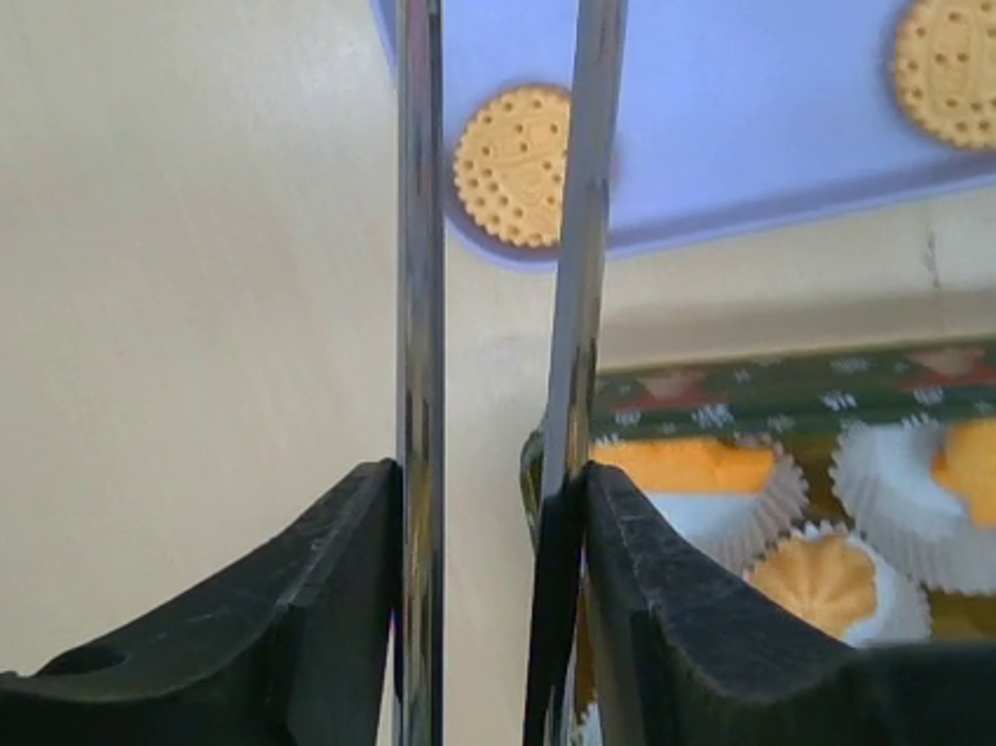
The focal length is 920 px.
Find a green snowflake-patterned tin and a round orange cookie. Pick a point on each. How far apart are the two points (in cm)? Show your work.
Green snowflake-patterned tin: at (805, 399), depth ≈ 26.2 cm
Round orange cookie: at (512, 144), depth ≈ 28.1 cm
Offset in the image plane ≈ 11.4 cm
Depth offset = 28.1 − 26.2 = 1.9 cm
Straight-line distance = √(offset in the image plane² + depth offset²) = √(11.4² + 1.9²) = 11.6 cm
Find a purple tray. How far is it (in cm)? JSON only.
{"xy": [762, 120], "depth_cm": 27.2}
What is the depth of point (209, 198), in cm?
32.1
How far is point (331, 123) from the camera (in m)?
0.30
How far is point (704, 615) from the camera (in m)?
0.08
